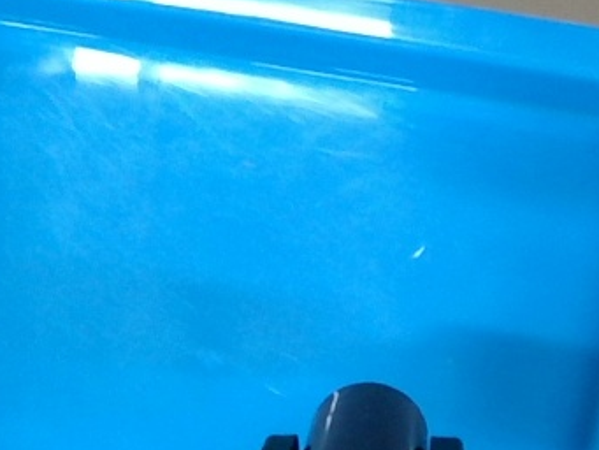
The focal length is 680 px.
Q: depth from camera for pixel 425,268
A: 22.8 cm.
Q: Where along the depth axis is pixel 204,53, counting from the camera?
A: 23.4 cm.
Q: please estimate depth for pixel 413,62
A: 20.5 cm.
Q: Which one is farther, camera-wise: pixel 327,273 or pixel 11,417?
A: Pixel 11,417.
